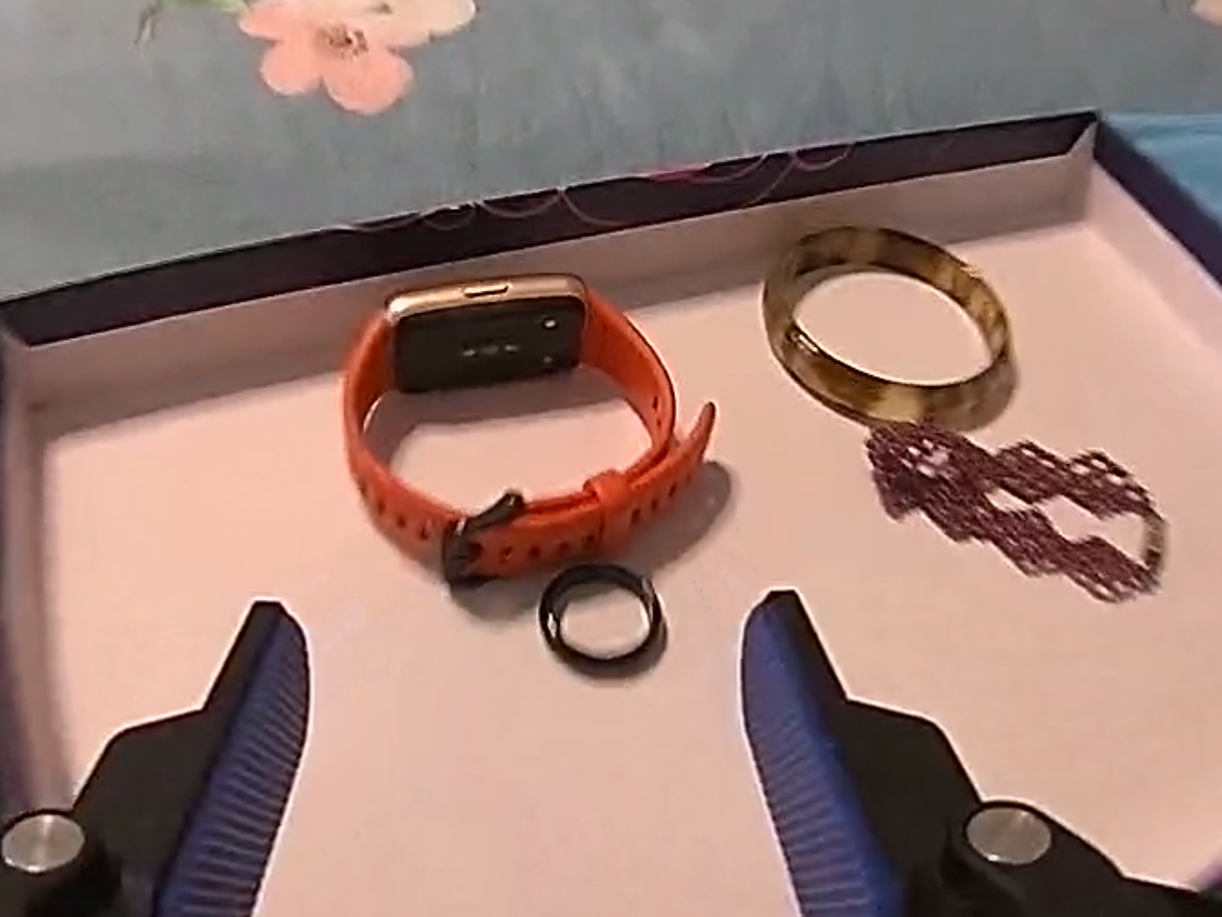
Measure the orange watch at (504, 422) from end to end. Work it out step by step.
Actual size: about 6.8 cm
Edge pixels: (391, 301), (620, 547)
Size in pixels = sqrt((620 - 391)^2 + (547 - 301)^2) = 336 px
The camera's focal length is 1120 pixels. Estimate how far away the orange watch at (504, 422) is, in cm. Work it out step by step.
Distance from the camera = focal length * actual size / size in pixels = 1120 * 6.8 / 336 = 22.7 cm
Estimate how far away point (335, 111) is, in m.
0.430
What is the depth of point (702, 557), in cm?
21.4
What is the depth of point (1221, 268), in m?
0.259
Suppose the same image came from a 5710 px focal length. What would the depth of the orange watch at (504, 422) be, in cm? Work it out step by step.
Distance from the camera = focal length * actual size / size in pixels = 5710 * 6.8 / 336 = 115.6 cm
